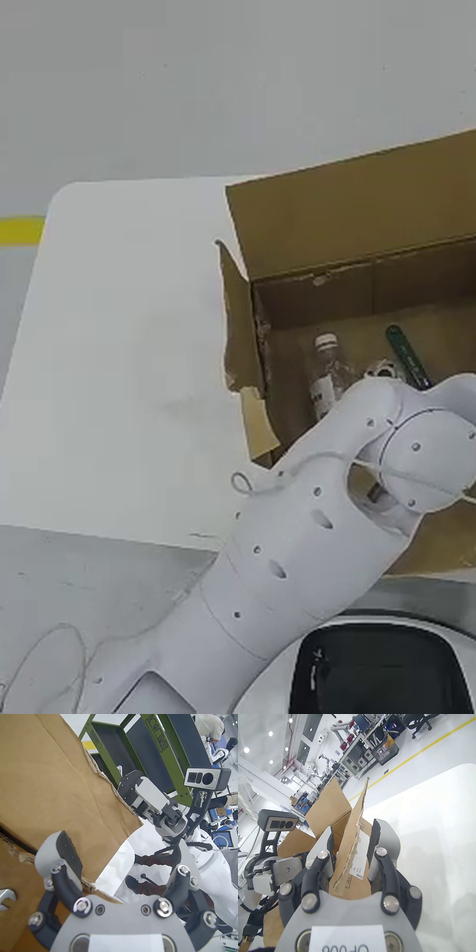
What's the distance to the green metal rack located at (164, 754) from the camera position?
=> ~0.50 m
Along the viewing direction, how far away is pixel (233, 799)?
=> ~2.41 m
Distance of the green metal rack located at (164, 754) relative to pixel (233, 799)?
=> ~3.33 m
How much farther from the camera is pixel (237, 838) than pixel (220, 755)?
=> ~1.04 m
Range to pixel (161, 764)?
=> ~0.97 m
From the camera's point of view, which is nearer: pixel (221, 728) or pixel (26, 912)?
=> pixel (26, 912)
